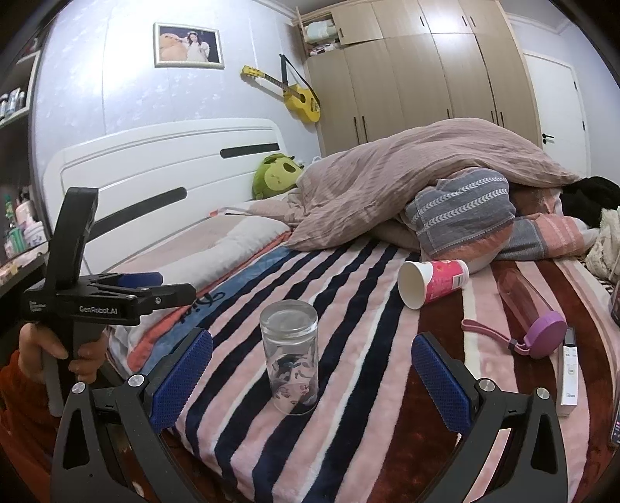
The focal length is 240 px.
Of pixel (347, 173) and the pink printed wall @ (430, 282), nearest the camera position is the pink printed wall @ (430, 282).
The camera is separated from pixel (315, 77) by 182.5 cm.
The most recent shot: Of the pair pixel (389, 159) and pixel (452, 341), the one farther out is pixel (389, 159).
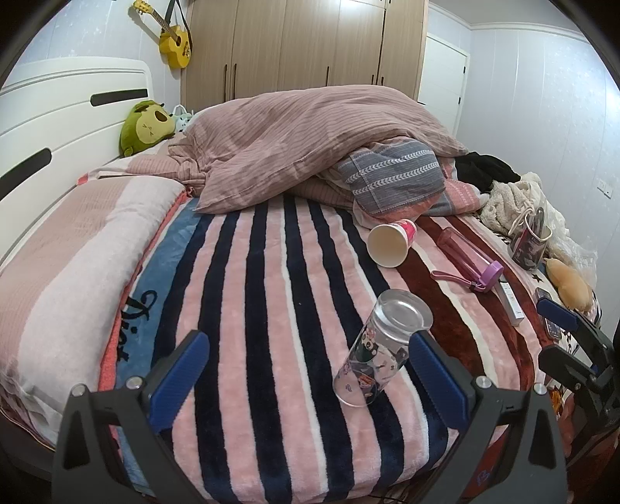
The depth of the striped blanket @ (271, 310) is 34.2 cm.
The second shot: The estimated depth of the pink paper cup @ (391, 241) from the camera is 41.5 cm.
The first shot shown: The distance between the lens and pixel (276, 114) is 159.4 cm.
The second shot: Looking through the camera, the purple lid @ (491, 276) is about 37.0 cm away.
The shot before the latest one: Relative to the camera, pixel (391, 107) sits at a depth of 168.3 cm.
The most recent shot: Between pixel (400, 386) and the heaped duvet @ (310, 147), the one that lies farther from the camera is the heaped duvet @ (310, 147).
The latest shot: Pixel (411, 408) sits 23.7 cm from the camera.
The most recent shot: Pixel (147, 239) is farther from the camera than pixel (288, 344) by 8.4 cm.
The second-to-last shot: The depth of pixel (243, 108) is 131.3 cm.
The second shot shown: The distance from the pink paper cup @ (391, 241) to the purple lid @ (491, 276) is 22.4 cm.
